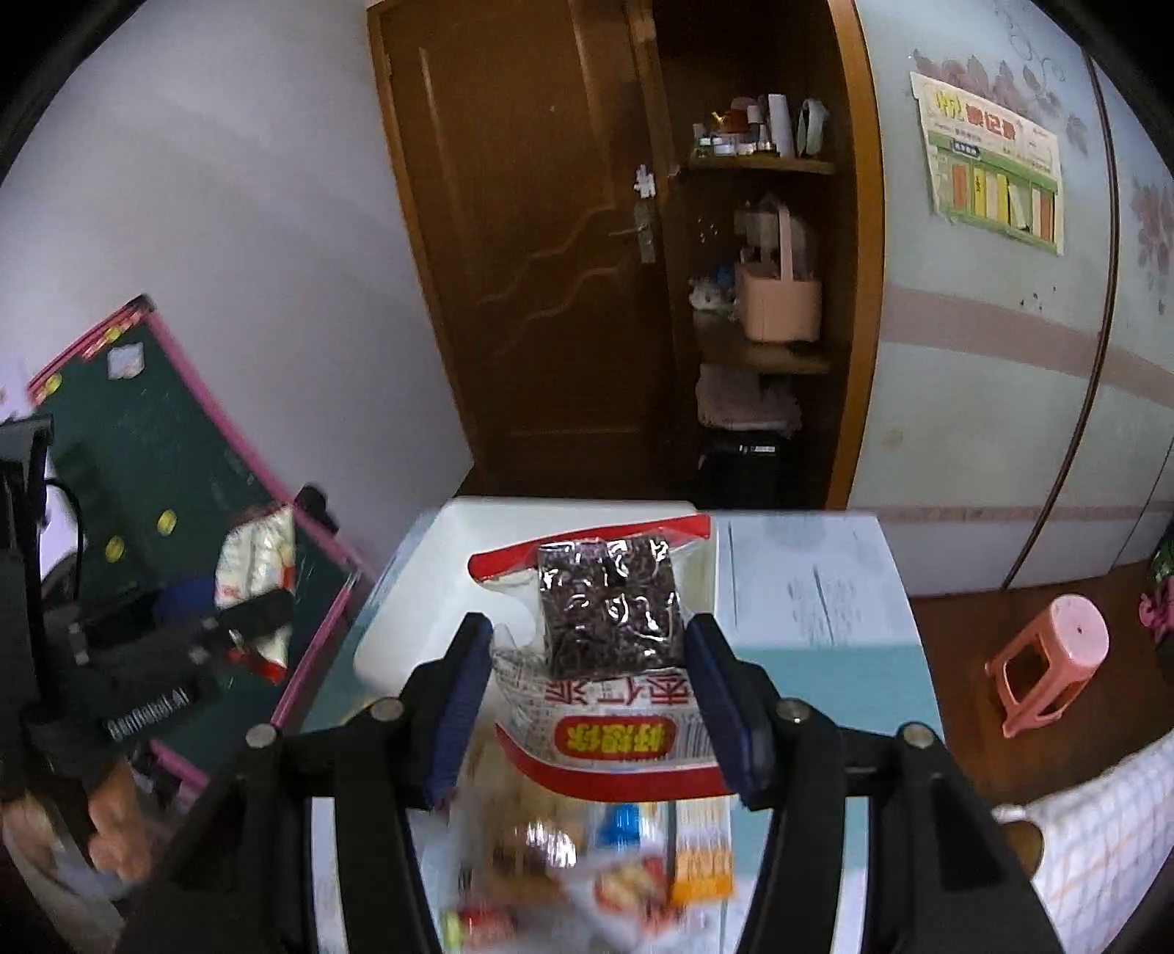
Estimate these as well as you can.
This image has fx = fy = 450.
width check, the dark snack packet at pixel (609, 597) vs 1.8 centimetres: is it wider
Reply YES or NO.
YES.
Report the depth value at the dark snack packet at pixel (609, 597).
12.4 centimetres or so.
